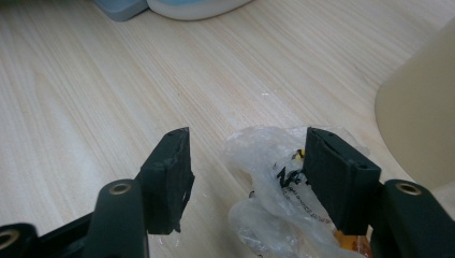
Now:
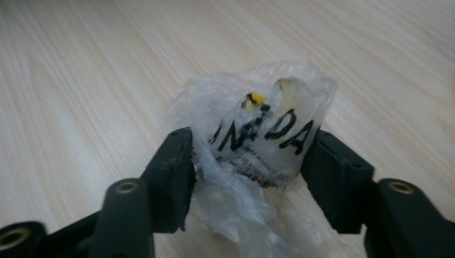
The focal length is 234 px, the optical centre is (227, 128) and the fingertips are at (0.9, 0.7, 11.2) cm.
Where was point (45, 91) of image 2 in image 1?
[47, 98]
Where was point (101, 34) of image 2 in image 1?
[97, 53]
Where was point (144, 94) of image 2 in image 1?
[132, 103]
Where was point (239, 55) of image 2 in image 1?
[212, 76]
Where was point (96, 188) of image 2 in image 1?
[93, 182]
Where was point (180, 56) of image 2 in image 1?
[164, 75]
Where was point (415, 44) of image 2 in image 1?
[347, 75]
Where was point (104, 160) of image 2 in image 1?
[98, 156]
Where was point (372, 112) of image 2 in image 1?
[312, 124]
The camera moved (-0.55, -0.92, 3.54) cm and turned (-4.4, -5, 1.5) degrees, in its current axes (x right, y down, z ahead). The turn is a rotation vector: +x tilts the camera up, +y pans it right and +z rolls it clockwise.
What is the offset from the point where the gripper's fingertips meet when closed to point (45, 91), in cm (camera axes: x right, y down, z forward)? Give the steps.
Match in image 1: (47, 98)
Lens distortion: small
With the camera's turn undone = (47, 98) rotated by (4.4, 5, -1.5) degrees = (75, 86)
Shift in x = 75 − 45 = 30 px
Pixels from centre = 75 − 227 = -152 px
Depth = (focal length × move right − pixels from centre × move ahead) / shift = (234 × (-0.55) − (-152) × 3.54) / 30 = (-128.7 − (-538.08)) / 30 = 409.38 / 30 = 13.6 cm
Right of the camera = (x − centre x) × depth / focal length = (45 − 227) × 13.6 / 234 = -10.6 cm
Down from the camera = (y − centre y) × depth / focal length = (91 − 128) × 13.6 / 234 = -2.2 cm
Offset = (right, down, depth) − fingertips = (-10.6, -2.2, 13.6) − (0.9, 0.7, 11.2) = (-11.5, -2.9, 2.4) cm
Is that point where the fingertips would close? no
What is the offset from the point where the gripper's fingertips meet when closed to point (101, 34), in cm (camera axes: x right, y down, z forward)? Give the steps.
Match in image 1: (97, 53)
Lens distortion: small
With the camera's turn undone = (97, 53) rotated by (4.4, 5, -1.5) degrees = (117, 40)
Shift in x = 117 − 101 = 16 px
Pixels from centre = 117 − 227 = -110 px
Depth = (focal length × move right − pixels from centre × move ahead) / shift = (234 × (-0.55) − (-110) × 3.54) / 16 = (-128.7 − (-389.4)) / 16 = 260.7 / 16 = 16.3 cm
Right of the camera = (x − centre x) × depth / focal length = (101 − 227) × 16.3 / 234 = -8.8 cm
Down from the camera = (y − centre y) × depth / focal length = (34 − 128) × 16.3 / 234 = -6.5 cm
Offset = (right, down, depth) − fingertips = (-8.8, -6.5, 16.3) − (0.9, 0.7, 11.2) = (-9.7, -7.2, 5.1) cm
Is that point where the fingertips would close? no
